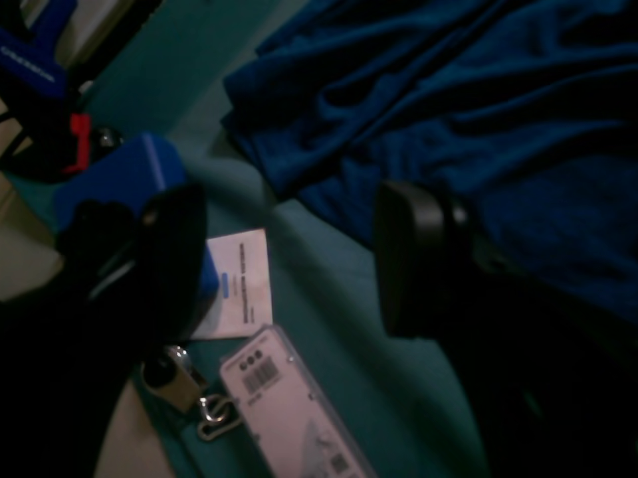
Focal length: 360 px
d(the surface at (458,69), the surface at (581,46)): 6.1 cm
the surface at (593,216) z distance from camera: 18.6 cm
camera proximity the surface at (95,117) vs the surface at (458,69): the surface at (458,69)
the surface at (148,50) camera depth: 32.3 cm
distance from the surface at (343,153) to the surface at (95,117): 25.5 cm
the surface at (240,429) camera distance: 22.6 cm
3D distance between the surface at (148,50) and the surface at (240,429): 32.7 cm
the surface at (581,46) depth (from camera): 19.9 cm
